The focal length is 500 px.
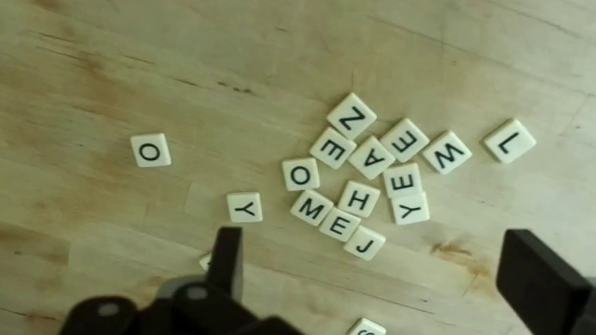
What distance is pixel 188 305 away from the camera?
0.109 meters

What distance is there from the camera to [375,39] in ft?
0.812

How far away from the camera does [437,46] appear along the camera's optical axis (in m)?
0.248

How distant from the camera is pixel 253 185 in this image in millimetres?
288

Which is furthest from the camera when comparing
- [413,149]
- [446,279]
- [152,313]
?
[446,279]

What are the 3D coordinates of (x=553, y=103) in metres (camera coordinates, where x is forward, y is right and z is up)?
(0.259, 0.127, 0.031)

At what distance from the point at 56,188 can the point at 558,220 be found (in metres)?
0.291

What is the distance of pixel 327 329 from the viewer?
0.336m

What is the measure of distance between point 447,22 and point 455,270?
0.149 metres

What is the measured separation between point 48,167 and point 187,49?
0.113m

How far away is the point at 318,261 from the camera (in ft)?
1.018

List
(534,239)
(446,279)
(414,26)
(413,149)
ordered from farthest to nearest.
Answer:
1. (446,279)
2. (413,149)
3. (414,26)
4. (534,239)

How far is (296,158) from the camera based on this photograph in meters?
0.276

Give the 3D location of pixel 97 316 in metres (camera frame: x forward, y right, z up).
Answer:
(0.101, -0.042, -0.031)

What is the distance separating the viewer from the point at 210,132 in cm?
27.3

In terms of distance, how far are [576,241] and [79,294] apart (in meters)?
0.314

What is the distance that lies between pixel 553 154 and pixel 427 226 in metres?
0.075

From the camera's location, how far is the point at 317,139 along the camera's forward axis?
27.2 cm

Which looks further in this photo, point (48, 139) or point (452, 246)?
point (452, 246)

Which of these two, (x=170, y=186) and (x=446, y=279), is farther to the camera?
(x=446, y=279)

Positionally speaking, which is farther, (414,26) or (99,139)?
(99,139)

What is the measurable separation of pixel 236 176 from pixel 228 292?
0.164 m

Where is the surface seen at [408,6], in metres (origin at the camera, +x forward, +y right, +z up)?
(0.240, 0.051, 0.074)
